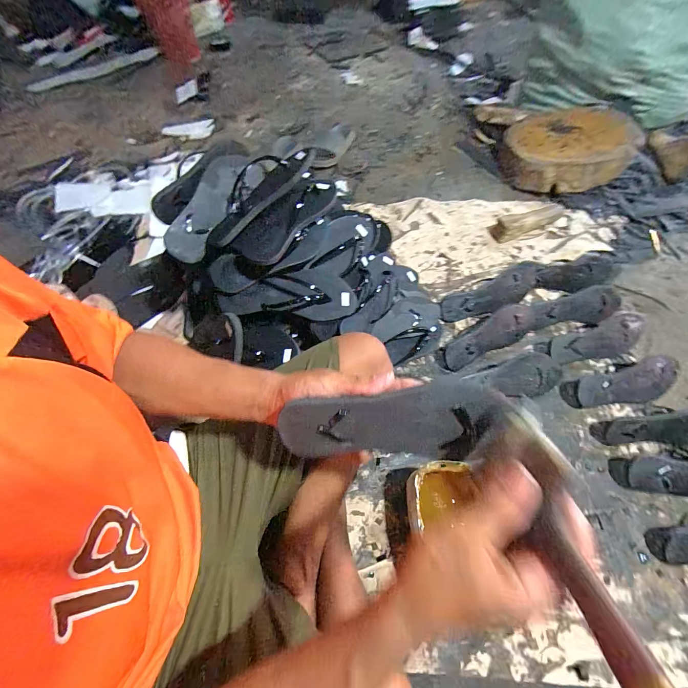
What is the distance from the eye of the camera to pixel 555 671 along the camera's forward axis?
471mm

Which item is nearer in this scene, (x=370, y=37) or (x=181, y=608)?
(x=181, y=608)

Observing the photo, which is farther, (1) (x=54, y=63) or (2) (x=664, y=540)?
(1) (x=54, y=63)

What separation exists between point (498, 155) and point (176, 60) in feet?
4.861

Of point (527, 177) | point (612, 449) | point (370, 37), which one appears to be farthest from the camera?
point (370, 37)

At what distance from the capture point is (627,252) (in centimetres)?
88.0

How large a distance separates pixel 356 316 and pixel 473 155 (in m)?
0.828

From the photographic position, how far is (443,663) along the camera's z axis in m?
0.479

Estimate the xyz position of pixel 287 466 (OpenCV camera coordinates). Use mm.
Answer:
(-80, 174, 460)

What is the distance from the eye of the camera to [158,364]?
35.8 centimetres

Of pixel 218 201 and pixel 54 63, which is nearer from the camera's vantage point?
pixel 218 201

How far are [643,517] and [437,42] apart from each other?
208.8 centimetres

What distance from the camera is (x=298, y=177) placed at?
563 mm

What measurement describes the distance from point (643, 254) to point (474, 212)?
1.495ft

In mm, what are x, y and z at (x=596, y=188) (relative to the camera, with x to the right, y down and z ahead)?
(751, -463, 967)

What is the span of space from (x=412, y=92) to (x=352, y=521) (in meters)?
1.574

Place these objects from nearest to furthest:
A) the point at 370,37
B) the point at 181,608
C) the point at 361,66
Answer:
the point at 181,608 → the point at 361,66 → the point at 370,37

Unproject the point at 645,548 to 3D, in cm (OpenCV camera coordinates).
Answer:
(50.5, 34.3, 54.5)

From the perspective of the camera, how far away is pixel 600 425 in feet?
2.140

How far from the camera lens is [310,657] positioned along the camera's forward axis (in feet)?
0.776

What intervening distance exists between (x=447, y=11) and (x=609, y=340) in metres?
1.828

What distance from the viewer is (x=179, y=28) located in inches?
53.15

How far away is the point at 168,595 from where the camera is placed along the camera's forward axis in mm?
305
